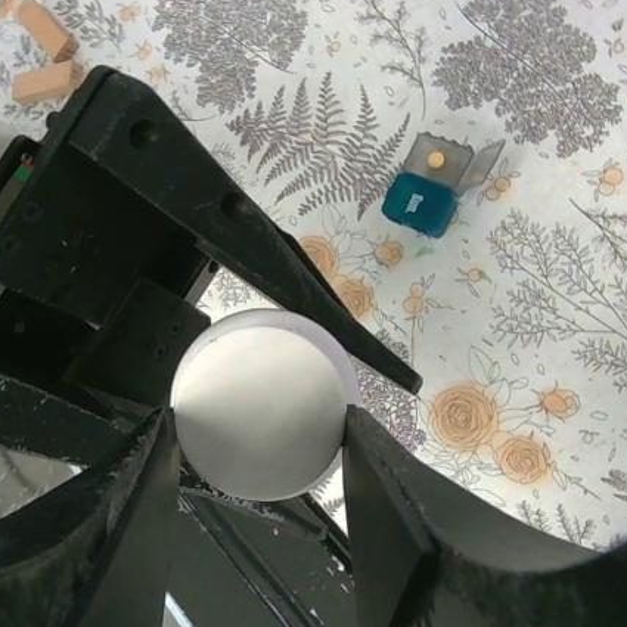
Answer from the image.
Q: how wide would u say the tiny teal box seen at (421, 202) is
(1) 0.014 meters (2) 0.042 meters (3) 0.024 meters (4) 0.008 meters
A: (2)
